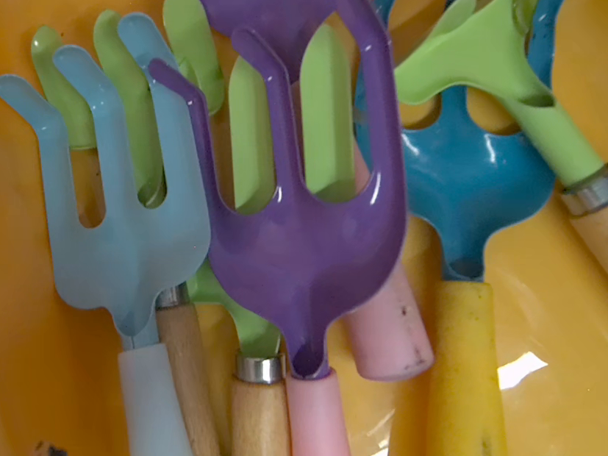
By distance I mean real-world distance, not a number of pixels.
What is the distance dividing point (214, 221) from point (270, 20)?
0.234 feet

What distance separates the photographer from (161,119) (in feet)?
0.55

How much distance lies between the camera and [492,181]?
0.20 metres

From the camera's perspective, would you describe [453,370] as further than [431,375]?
No

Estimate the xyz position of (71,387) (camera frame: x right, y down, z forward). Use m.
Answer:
(-0.078, 0.051, 0.153)

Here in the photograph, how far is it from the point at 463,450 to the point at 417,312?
41mm

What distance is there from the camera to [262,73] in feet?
0.54

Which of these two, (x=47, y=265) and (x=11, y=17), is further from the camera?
(x=11, y=17)

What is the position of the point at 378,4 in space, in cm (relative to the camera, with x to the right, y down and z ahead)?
(2.5, -7.7, 19.5)

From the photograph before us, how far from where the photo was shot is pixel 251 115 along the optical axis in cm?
16.9

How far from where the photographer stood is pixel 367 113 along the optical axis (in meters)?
0.16

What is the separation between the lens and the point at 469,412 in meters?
0.17

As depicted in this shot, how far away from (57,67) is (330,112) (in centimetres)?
9.9

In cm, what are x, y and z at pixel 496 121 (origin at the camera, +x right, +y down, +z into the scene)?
(6.5, -3.6, 20.2)

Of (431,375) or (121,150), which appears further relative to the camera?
(431,375)

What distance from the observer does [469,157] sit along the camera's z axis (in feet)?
0.65

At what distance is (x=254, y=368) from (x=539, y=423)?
10.6 cm

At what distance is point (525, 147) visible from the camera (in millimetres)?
201

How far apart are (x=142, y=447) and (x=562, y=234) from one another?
0.16 metres

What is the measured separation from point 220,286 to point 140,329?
0.105 feet

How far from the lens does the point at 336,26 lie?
0.599 ft
